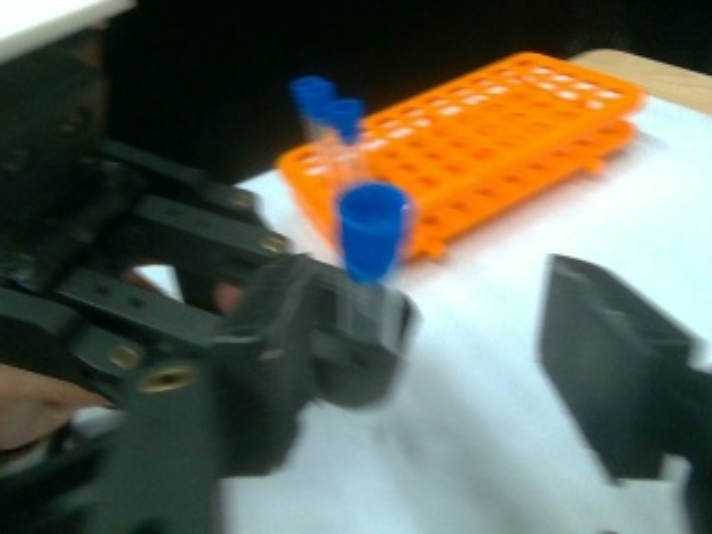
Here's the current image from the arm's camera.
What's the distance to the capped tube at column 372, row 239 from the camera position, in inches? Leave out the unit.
4.1
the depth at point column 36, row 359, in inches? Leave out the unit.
5.1
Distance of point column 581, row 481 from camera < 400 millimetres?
yes
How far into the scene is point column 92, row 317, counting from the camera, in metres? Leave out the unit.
0.136
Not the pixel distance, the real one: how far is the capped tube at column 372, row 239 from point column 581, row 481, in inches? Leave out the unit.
6.5
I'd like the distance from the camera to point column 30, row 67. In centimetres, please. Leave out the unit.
13.7
